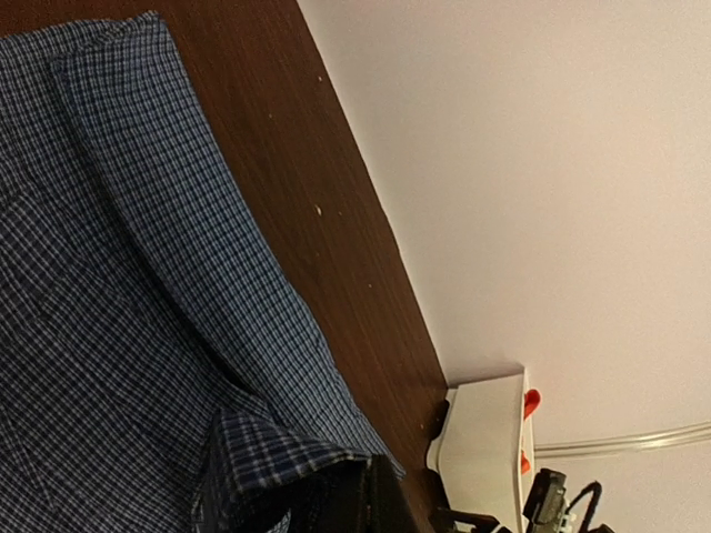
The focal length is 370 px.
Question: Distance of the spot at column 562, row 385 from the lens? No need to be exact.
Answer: 74 centimetres

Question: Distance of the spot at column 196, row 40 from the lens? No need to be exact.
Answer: 30 centimetres

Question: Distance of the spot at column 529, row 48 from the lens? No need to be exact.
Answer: 43 centimetres

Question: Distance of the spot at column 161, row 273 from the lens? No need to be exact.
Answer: 23 centimetres

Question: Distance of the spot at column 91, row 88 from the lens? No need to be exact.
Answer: 19 centimetres

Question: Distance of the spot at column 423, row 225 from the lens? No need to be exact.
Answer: 63 centimetres

